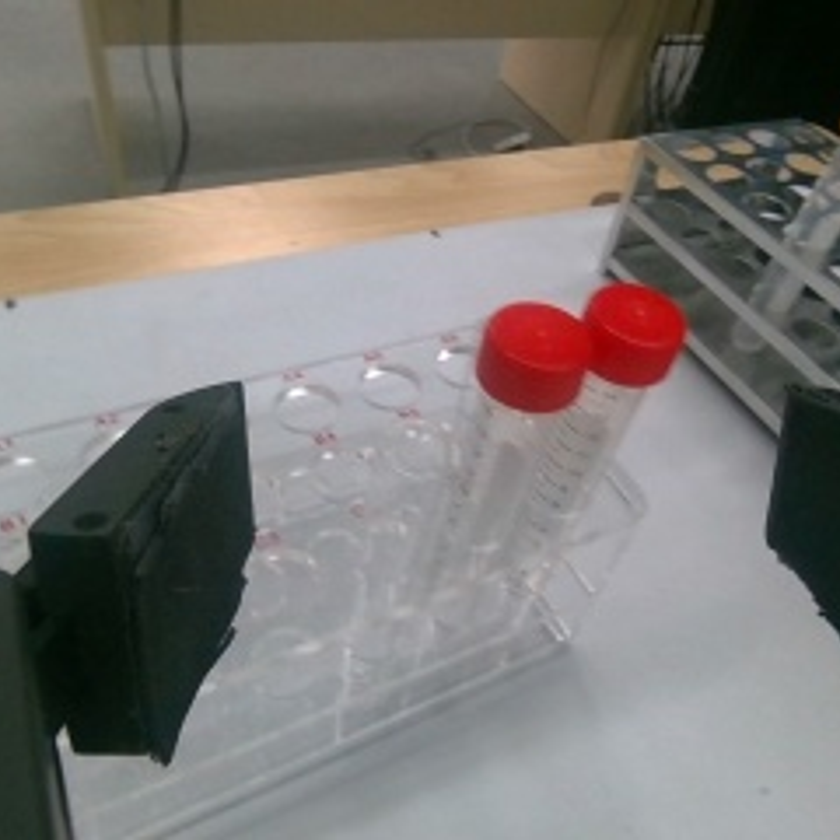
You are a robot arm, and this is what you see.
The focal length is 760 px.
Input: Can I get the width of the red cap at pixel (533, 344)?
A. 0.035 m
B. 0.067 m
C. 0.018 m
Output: C
